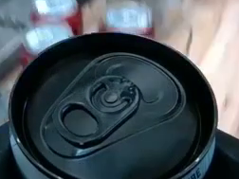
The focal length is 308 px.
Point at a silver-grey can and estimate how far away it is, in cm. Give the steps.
Location: (111, 129)
Edge pixels: (9, 140), (214, 140)
Size in the image = 214 − 9 = 205 px
Physical size ≈ 5.2 cm
Depth = focal length × physical size ÷ size in the image = 308 × 5.2 ÷ 205 = 7.8 cm
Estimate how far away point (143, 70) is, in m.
0.094
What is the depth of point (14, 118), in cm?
8.4
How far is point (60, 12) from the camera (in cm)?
35.4
